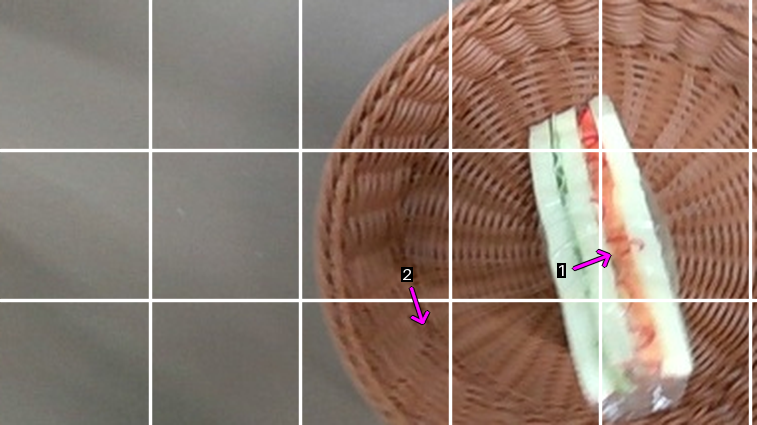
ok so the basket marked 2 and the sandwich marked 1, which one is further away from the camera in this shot The basket.
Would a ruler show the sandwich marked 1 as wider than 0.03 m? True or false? True.
